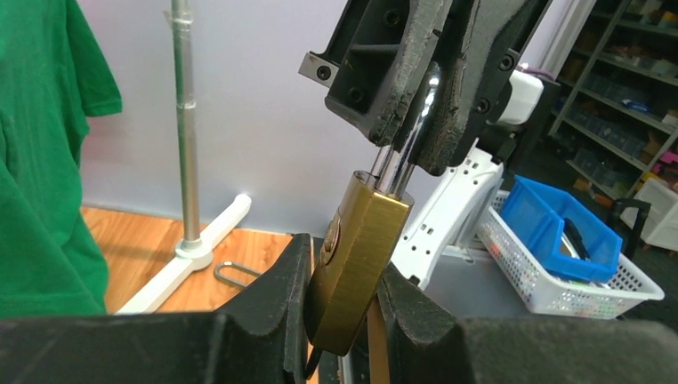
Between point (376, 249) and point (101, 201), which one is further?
point (101, 201)

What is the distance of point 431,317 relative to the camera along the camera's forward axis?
0.269ft

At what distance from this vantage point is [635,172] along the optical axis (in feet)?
11.78

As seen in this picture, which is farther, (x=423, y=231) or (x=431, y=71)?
(x=423, y=231)

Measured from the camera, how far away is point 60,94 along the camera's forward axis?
1.754 ft

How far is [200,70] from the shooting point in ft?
2.12

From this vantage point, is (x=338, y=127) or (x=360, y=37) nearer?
(x=360, y=37)

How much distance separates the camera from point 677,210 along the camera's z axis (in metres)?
2.75

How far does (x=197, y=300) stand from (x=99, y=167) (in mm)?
348

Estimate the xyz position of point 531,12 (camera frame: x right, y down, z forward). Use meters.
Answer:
(0.075, -0.070, 0.149)

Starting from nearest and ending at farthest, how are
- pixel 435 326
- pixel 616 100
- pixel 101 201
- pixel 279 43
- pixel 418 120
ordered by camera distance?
pixel 435 326 → pixel 418 120 → pixel 279 43 → pixel 101 201 → pixel 616 100

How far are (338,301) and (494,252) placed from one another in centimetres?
77.9

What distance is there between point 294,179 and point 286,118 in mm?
124

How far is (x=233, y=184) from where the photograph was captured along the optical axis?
2.477 feet

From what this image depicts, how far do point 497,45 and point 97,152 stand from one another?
75.0 cm

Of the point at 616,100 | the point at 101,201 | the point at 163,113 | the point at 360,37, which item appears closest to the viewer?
the point at 360,37

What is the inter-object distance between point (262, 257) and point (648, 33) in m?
4.85

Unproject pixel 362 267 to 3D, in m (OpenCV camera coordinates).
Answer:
(0.006, 0.020, 0.103)

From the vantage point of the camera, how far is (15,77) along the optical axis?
305 mm

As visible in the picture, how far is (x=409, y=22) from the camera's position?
10.4 centimetres

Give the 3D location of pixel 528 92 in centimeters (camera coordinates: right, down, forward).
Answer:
(20.9, -10.9, 42.1)

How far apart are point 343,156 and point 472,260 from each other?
0.35 metres

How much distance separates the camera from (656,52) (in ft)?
12.09
